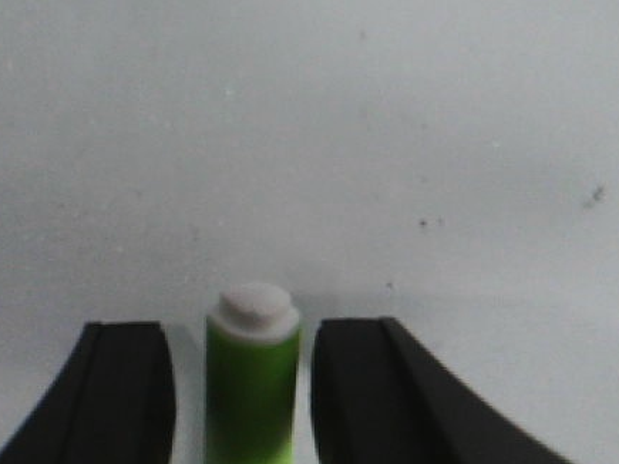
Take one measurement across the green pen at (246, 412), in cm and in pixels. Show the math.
Actual size ≈ 1.5 cm
Edge pixels: (205, 412), (293, 413)
Apparent size = √((293 - 205)² + (413 - 412)²) = 88 px
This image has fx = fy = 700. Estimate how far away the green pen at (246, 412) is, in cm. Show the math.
Depth = focal length × actual size / apparent size = 700 × 1.5 / 88 = 11.9 cm
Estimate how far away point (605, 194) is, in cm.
12.1
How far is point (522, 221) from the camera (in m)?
0.122
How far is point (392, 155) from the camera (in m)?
0.118
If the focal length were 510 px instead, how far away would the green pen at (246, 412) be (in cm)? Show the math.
Depth = focal length × actual size / apparent size = 510 × 1.5 / 88 = 8.7 cm
